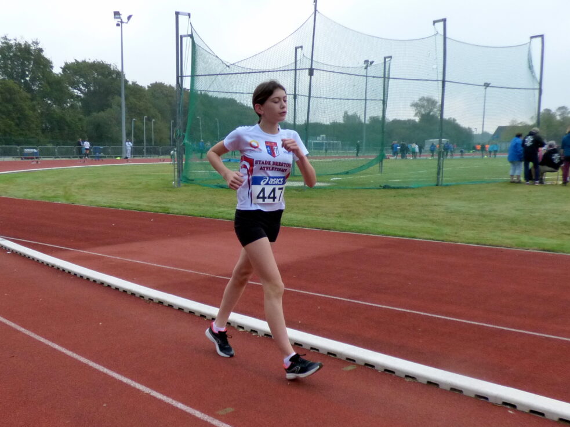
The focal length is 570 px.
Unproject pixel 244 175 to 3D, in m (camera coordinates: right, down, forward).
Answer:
(-0.28, -0.26, 3.89)

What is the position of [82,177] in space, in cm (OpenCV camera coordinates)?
(-980, -174, 2761)

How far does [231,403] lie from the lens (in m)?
3.61

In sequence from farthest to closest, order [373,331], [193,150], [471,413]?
[193,150] > [373,331] > [471,413]

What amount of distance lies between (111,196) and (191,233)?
27.5ft

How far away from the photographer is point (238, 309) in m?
5.72

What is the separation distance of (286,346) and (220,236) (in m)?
6.39

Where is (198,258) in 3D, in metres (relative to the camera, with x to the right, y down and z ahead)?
(-1.27, 0.65, 8.33)

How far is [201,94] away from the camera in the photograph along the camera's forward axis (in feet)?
62.6

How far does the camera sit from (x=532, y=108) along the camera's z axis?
2125 cm

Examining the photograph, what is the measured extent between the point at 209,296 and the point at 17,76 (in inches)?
3185

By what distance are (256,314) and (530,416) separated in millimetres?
2773

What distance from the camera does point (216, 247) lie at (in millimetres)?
9177

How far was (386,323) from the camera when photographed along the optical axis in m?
5.23

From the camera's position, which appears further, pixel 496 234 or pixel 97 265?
pixel 496 234

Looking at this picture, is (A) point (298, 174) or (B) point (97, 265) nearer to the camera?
(B) point (97, 265)

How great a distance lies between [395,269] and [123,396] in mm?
4501

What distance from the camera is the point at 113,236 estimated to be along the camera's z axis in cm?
1044

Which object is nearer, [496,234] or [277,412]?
[277,412]

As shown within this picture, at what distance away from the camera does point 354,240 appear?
964 centimetres

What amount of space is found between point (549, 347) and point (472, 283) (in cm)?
214

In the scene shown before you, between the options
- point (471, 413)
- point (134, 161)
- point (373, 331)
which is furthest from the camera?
point (134, 161)

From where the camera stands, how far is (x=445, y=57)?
18664mm
